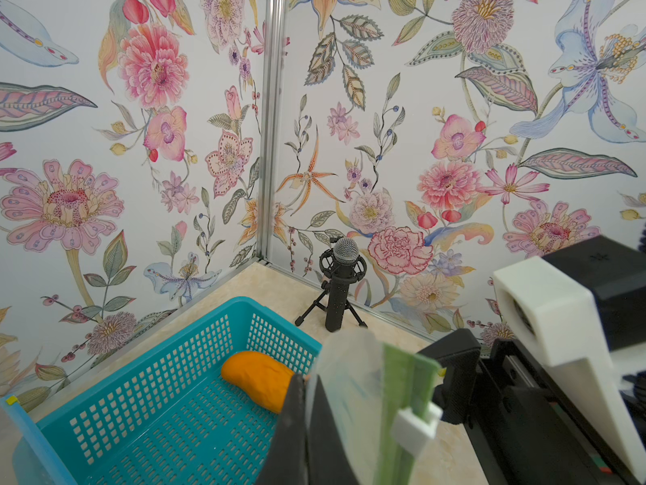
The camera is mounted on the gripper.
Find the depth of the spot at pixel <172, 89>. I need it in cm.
47.8 cm
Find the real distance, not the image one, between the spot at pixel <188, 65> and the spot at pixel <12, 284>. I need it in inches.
17.0 in
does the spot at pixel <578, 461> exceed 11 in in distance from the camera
no
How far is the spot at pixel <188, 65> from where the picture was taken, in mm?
493 mm
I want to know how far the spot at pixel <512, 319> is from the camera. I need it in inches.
4.9 in
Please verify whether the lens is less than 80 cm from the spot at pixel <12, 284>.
yes
